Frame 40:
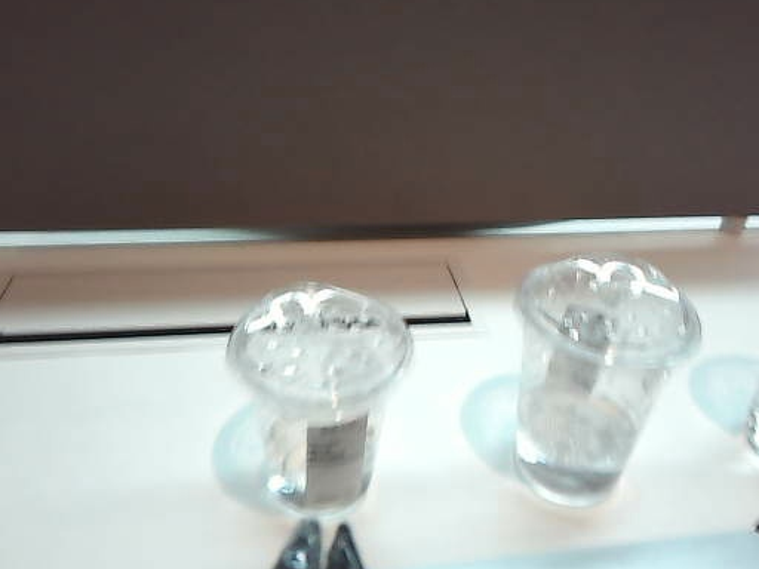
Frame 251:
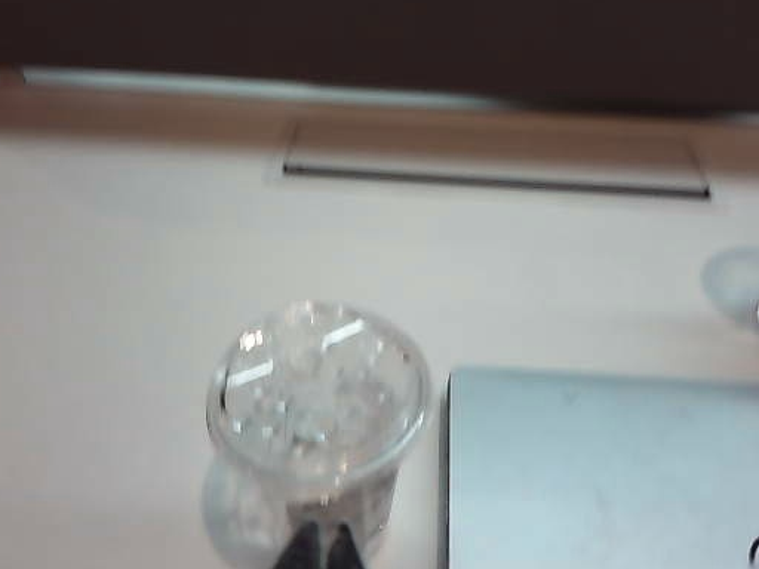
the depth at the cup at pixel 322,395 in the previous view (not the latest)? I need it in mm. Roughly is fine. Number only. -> 324
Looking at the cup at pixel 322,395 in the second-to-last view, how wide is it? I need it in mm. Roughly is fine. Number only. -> 76
